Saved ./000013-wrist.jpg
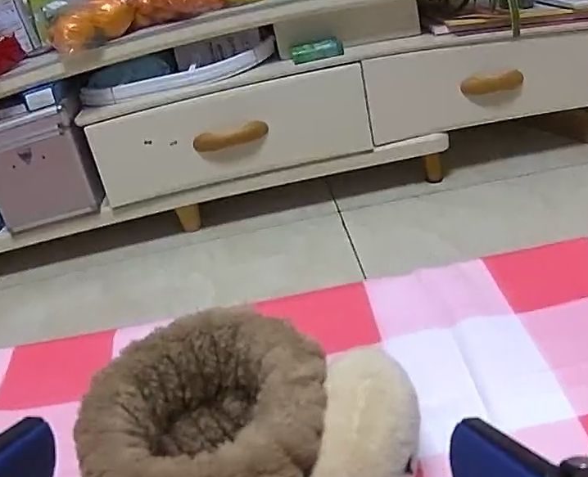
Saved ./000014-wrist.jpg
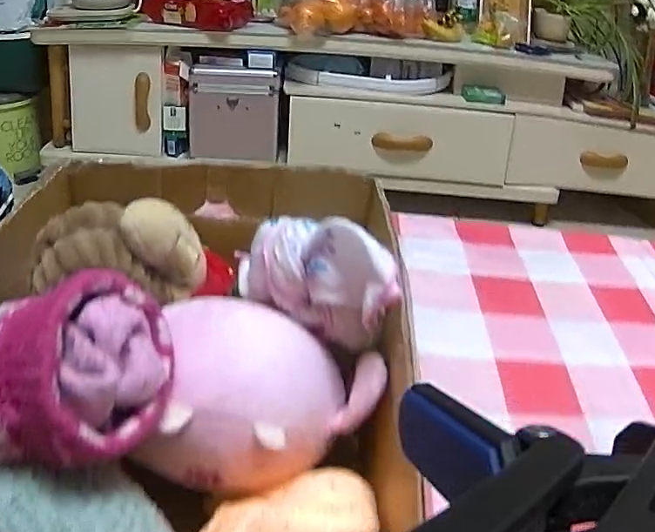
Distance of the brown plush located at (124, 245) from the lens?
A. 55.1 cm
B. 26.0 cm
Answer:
B
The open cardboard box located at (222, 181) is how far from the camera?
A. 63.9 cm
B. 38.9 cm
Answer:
B
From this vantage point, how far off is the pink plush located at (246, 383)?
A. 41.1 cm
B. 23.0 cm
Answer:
B
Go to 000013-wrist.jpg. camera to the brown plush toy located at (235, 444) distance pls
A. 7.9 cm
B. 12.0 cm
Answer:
B
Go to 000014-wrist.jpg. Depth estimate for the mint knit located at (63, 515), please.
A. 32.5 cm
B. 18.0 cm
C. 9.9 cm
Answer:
B
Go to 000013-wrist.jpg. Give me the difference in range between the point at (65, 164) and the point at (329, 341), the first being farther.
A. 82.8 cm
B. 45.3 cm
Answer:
A
